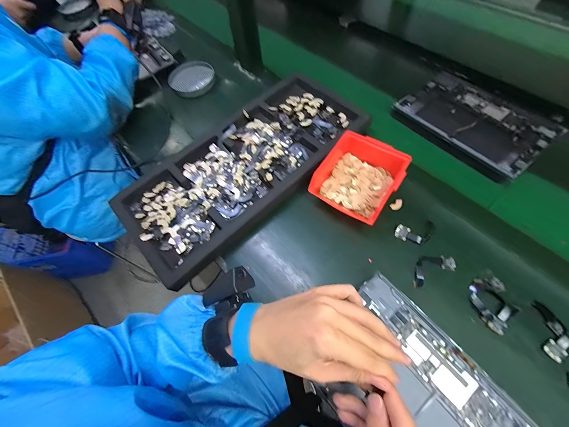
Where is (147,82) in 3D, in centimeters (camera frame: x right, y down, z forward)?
(-34.9, -33.5, 64.8)

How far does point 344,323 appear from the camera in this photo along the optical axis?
0.772 feet

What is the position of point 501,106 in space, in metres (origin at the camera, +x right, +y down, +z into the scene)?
(0.437, -0.215, 0.512)

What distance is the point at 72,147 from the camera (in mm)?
575

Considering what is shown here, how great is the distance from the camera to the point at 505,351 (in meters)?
0.343

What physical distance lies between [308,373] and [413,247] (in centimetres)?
27.0

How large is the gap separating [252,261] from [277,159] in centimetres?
20.3

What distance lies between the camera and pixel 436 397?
0.304 meters

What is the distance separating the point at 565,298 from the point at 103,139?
92.3cm

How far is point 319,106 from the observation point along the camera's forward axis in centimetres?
55.3

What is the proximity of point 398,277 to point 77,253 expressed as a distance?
119.1cm

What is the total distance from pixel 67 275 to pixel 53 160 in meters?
0.733

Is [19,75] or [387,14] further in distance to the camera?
[387,14]

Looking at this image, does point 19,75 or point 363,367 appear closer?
point 363,367

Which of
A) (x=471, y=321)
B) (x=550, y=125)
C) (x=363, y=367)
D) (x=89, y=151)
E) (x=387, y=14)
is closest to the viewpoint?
(x=363, y=367)

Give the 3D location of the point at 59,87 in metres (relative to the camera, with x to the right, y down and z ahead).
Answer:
(-0.406, -0.228, 0.459)

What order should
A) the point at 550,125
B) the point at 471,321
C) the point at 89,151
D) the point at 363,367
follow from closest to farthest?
the point at 363,367 < the point at 471,321 < the point at 550,125 < the point at 89,151

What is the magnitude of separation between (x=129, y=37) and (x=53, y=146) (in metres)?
0.291

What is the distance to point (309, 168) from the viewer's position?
45.7cm

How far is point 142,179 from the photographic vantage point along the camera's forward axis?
0.490 meters

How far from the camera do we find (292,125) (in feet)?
1.749

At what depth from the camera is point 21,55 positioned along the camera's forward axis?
1.429 ft

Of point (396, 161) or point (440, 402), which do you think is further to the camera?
point (396, 161)
